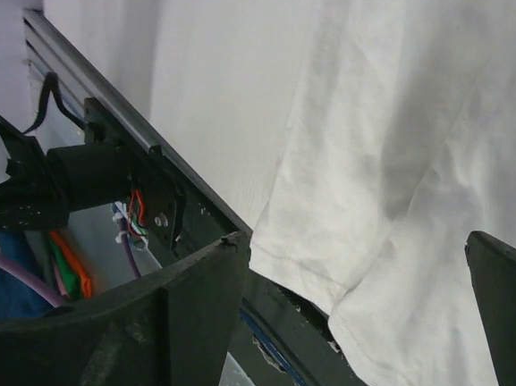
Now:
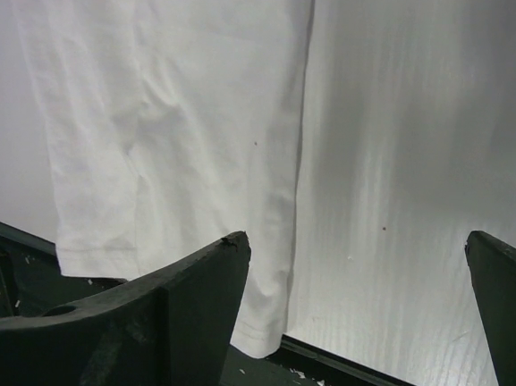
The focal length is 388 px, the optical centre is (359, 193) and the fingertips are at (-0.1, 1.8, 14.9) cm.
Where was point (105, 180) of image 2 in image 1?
[329, 204]
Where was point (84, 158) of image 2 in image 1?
[317, 174]
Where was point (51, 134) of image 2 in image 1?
[296, 140]
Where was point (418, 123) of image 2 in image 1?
out of view
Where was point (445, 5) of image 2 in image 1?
out of view
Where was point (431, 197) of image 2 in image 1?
out of view
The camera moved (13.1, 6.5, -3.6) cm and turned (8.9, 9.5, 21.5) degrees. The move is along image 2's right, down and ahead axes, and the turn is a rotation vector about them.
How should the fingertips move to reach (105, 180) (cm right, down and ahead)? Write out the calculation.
Same point in image 1: (329, 204)
Lens distortion: small
Corrected for the turn = (329, 204) rotated by (-8.9, -9.5, -21.5) degrees = (281, 288)
Shift in x = 281 - 105 = 176 px
Pixels from centre = 281 - 359 = -78 px
Depth = (focal length * move right - pixels from centre * move ahead) / shift = (388 * 13.1 - (-78) * (-3.6)) / 176 = (5082.8 - 280.8) / 176 = 4802 / 176 = 27.3 cm
Right of the camera: about -18.1 cm
Down from the camera: about -0.9 cm
From the fingertips = (right, down, depth) - fingertips = (-18.1, -0.9, 27.3) - (-0.1, 1.8, 14.9) = (-18.0, -2.7, 12.4) cm
Would the fingertips close on that exact spot? no
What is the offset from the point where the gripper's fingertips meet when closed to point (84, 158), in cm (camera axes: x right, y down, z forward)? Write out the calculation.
Same point in image 1: (317, 174)
Lens distortion: small
Corrected for the turn = (317, 174) rotated by (-8.9, -9.5, -21.5) degrees = (258, 263)
Shift in x = 258 - 84 = 174 px
Pixels from centre = 258 - 359 = -101 px
Depth = (focal length * move right - pixels from centre * move ahead) / shift = (388 * 13.1 - (-101) * (-3.6)) / 174 = (5082.8 - 363.6) / 174 = 4719.2 / 174 = 27.1 cm
Right of the camera: about -19.5 cm
Down from the camera: about -2.4 cm
From the fingertips = (right, down, depth) - fingertips = (-19.5, -2.4, 27.1) - (-0.1, 1.8, 14.9) = (-19.4, -4.2, 12.2) cm
Would the fingertips close on that exact spot? no
